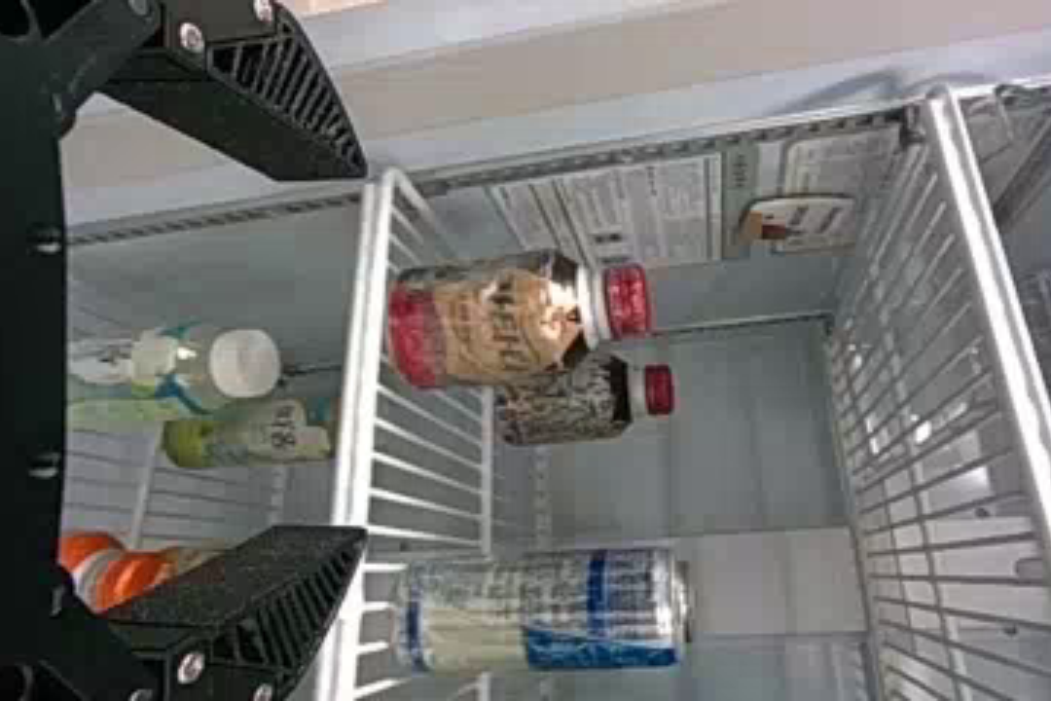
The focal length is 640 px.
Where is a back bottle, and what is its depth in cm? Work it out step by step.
Pixel: (561, 404)
Endpoints: (498, 406), (672, 389)
Apparent span = √((672 - 498)² + (406 - 389)²) = 175 px
Physical span ≈ 12.7 cm
Distance from the camera = focal length · physical span / apparent span = 640 · 12.7 / 175 = 46.4 cm
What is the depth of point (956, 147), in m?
0.28
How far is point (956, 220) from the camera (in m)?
0.27
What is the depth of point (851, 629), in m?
0.52
